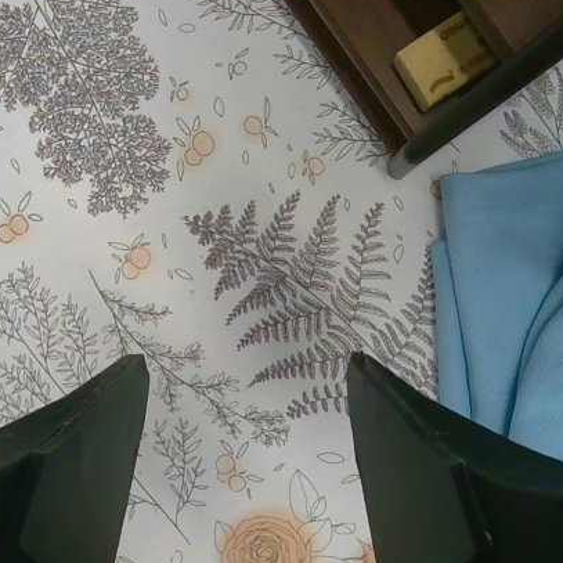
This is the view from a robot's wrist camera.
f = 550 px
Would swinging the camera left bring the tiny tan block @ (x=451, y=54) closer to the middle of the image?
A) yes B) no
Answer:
B)
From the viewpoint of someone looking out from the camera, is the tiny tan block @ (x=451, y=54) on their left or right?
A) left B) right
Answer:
B)
